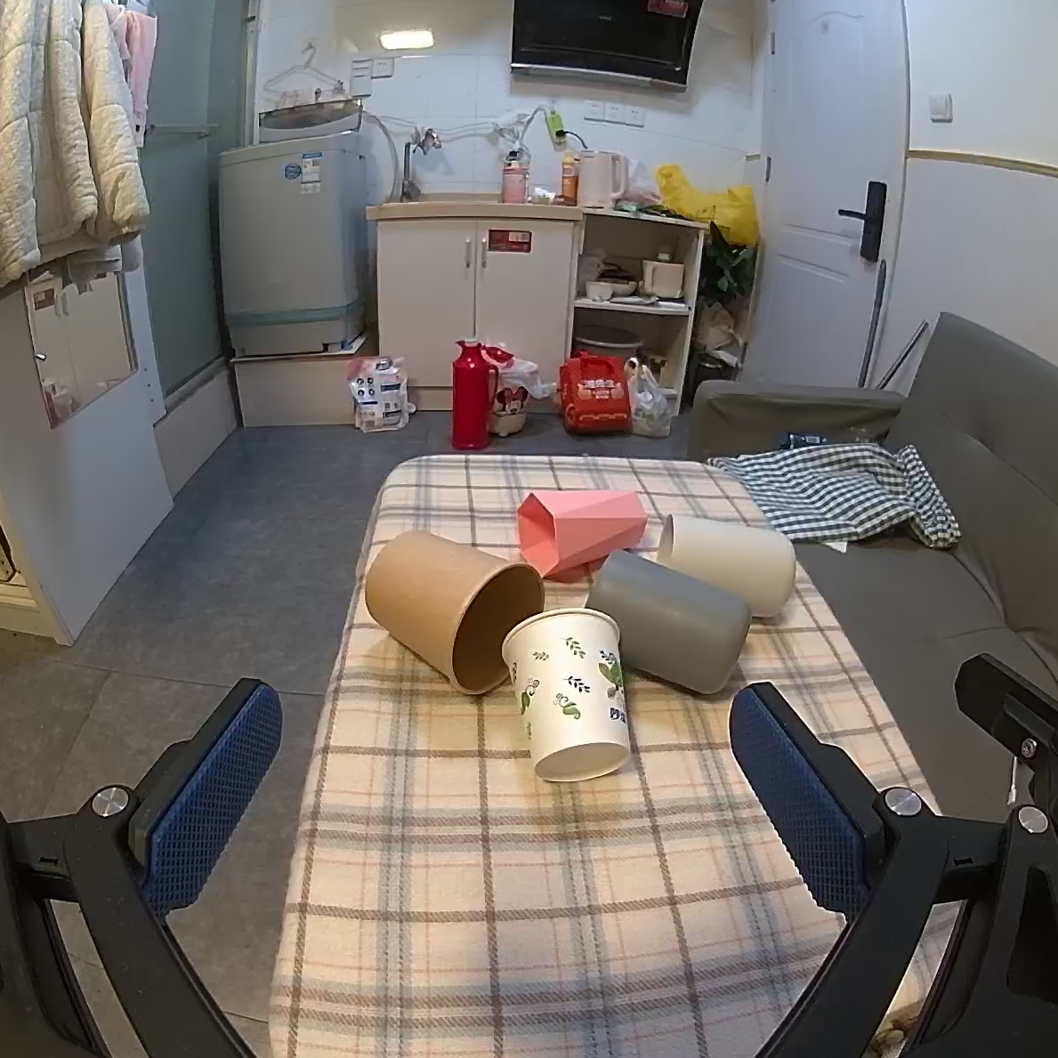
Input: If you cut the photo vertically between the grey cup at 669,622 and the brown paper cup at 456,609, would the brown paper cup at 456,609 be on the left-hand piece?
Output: yes
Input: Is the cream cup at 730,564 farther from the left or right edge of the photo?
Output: left
